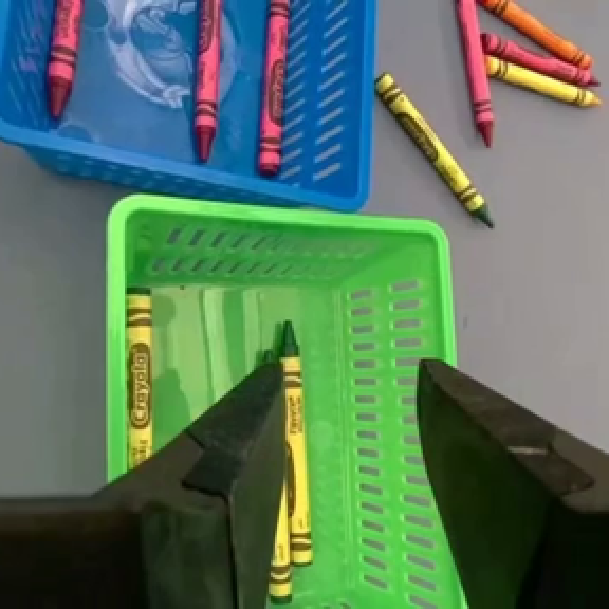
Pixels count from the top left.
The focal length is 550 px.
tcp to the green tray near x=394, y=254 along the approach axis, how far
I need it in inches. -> 3.8in
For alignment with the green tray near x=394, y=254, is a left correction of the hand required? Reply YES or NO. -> NO
